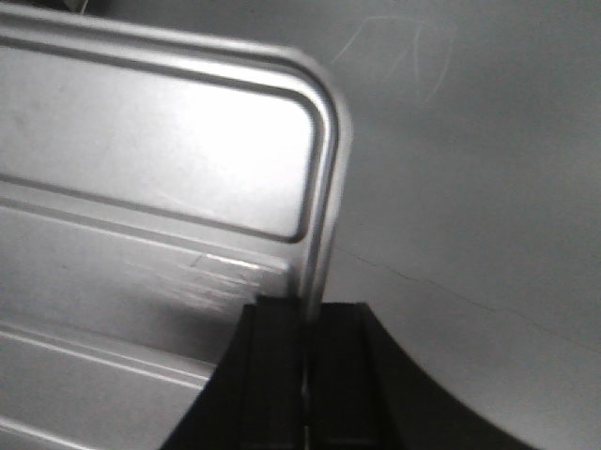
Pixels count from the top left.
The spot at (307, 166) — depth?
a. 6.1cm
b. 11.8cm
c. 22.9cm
b
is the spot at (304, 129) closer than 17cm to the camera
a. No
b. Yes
b
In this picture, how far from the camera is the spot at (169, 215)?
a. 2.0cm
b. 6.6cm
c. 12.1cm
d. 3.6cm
c
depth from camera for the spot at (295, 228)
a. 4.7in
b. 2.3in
a
